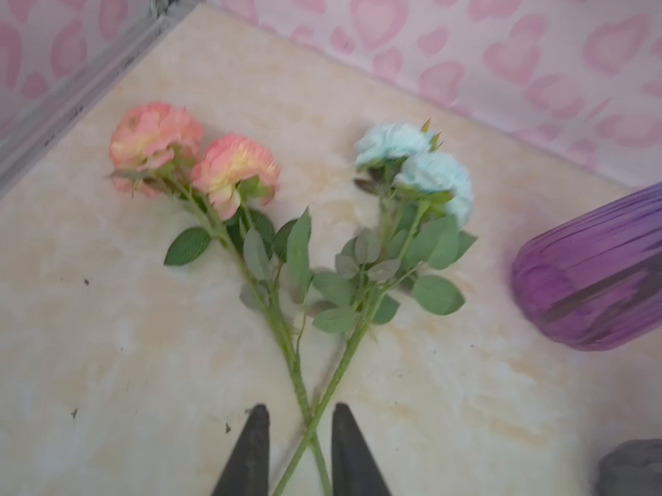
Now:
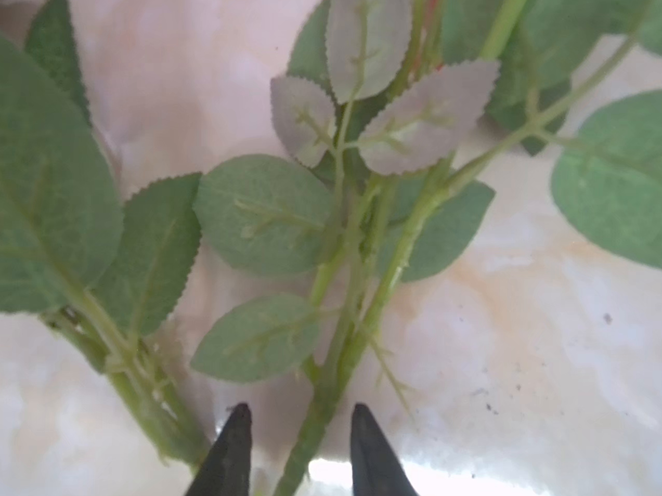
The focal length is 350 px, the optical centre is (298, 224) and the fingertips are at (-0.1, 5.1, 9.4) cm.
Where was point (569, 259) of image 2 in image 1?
[422, 330]
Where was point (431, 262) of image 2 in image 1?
[382, 320]
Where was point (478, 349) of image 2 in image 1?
[396, 354]
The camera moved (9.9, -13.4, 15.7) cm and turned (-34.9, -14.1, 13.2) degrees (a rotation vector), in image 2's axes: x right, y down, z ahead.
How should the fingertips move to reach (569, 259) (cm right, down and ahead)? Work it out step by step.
Same point in image 1: (422, 330)
Lens distortion: small, but non-square pixels can throw off triangulation
Estimated depth ≈ 9.6 cm
Right of the camera = (x - centre x) * depth / focal length = (569 - 298) * 9.6 / 350 = 7.4 cm
Down from the camera = (y - centre y) * depth / focal length = (259 - 224) * 9.6 / 350 = 1.0 cm
Offset = (right, down, depth) - fingertips = (7.4, 1.0, 9.6) - (-0.1, 5.1, 9.4) = (7.5, -4.1, 0.2) cm
Is that point where the fingertips would close? no
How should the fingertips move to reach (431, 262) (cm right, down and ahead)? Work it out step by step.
Same point in image 1: (382, 320)
Lens distortion: small
With the camera's turn undone = (382, 320) rotated by (34.9, 14.1, -13.2) degrees = (485, 61)
Shift in y = 61 - 262 = -201 px
Pixels from centre = 61 - 224 = -163 px
Depth = (focal length * move down - pixels from centre * move ahead) / shift = (350 * (-13.4) - (-163) * 15.7) / (-201) = (-4690 - (-2559.1)) / (-201) = -2130.9 / (-201) = 10.6 cm
Right of the camera = (x - centre x) * depth / focal length = (431 - 298) * 10.6 / 350 = 4.0 cm
Down from the camera = (y - centre y) * depth / focal length = (262 - 224) * 10.6 / 350 = 1.2 cm
Offset = (right, down, depth) - fingertips = (4.0, 1.2, 10.6) - (-0.1, 5.1, 9.4) = (4.1, -3.9, 1.2) cm
Is that point where the fingertips would close? no
